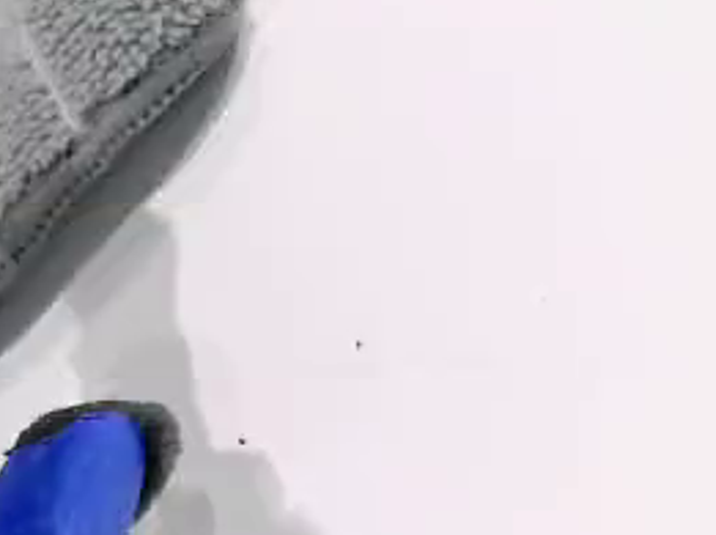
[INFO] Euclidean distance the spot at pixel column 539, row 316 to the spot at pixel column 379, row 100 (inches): 1.2
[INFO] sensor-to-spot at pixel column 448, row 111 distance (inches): 5.6
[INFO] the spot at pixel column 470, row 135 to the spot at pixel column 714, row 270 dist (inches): 1.2
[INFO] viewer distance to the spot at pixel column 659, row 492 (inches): 5.1
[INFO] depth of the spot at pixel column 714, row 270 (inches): 5.0
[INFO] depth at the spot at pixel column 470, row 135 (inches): 5.5
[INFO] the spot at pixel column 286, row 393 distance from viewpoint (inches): 5.9
